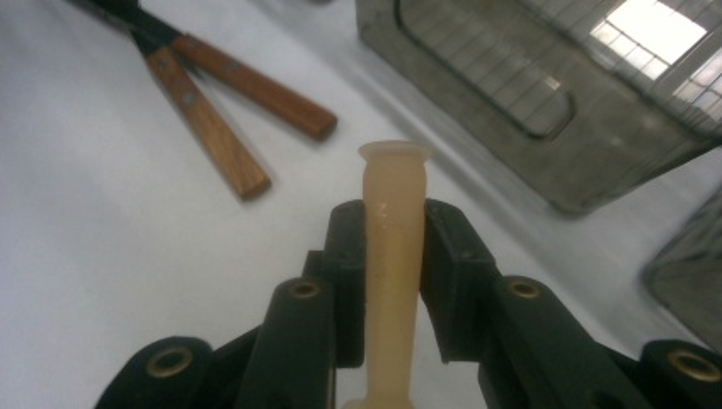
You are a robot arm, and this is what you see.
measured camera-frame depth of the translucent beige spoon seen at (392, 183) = 80 millimetres
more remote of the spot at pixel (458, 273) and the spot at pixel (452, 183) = The spot at pixel (452, 183)
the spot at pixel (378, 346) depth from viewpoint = 85 millimetres
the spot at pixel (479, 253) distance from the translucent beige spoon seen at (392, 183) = 23 millimetres
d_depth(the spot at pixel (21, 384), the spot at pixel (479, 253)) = 79 millimetres
